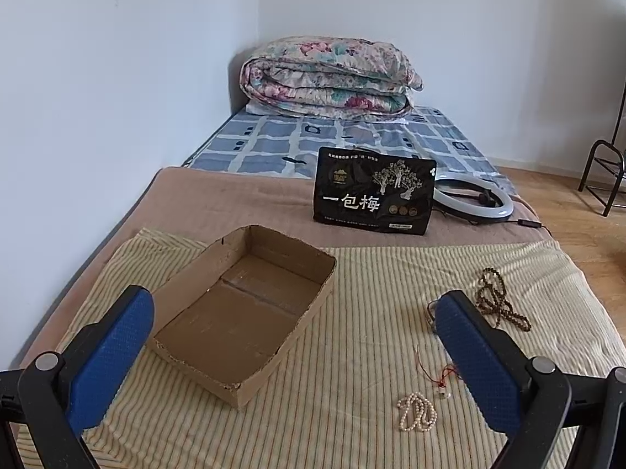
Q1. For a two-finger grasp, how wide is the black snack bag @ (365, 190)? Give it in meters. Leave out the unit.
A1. 0.15

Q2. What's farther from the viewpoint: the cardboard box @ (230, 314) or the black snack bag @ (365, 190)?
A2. black snack bag

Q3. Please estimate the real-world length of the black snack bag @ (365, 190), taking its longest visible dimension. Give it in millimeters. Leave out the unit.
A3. 235

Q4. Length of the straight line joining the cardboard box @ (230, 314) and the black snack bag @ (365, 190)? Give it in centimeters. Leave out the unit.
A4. 35

